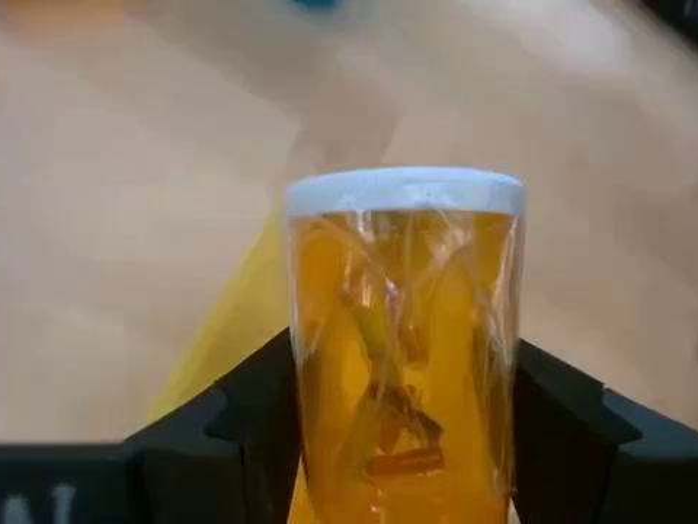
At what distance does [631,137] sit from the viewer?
332 millimetres

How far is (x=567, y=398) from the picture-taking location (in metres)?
0.068

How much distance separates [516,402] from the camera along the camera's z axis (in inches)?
3.26

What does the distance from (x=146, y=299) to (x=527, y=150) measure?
245 millimetres

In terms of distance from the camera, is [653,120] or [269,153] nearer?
[269,153]

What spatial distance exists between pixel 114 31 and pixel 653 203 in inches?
14.12

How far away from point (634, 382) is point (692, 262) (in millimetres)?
105

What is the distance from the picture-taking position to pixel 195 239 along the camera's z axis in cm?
23.4

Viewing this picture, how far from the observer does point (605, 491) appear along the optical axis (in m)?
0.060

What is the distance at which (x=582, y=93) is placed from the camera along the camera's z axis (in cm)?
32.5

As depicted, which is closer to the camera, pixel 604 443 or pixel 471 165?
pixel 604 443

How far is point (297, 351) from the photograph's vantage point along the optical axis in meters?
0.084

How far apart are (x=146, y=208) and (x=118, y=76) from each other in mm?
70

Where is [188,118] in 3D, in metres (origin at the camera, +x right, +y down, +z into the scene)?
(-0.083, -0.074, 0.242)

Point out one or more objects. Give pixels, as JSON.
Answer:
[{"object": "white cap", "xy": [403, 192]}, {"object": "orange medicine bottle", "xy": [403, 335]}]

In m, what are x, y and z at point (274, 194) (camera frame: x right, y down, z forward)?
(-0.040, -0.036, 0.249)

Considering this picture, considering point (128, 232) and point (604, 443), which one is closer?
point (604, 443)

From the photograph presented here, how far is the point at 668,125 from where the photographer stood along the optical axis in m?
0.345
